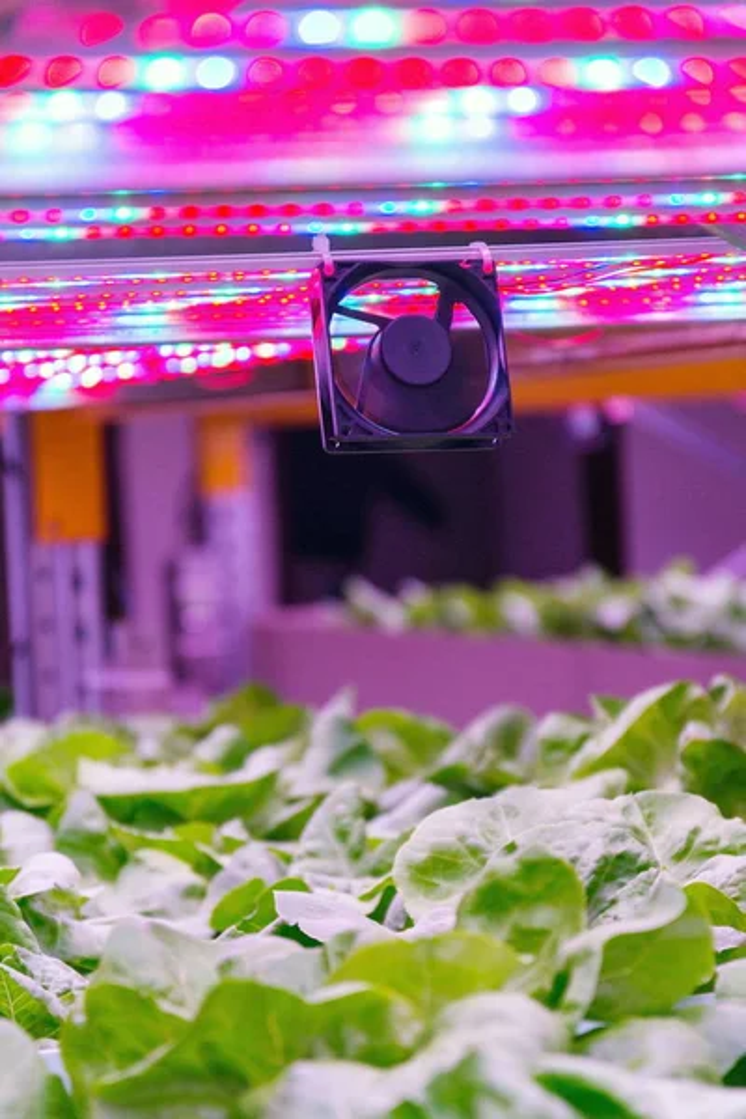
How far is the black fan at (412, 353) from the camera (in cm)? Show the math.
Edge pixels: (406, 258), (406, 453)
True size ≈ 12.4 cm
Apparent size = 453 − 258 = 195 px
Focal length ≈ 2330 px
Distance = focal length × true size / apparent size = 2330 × 12.4 / 195 = 148.2 cm
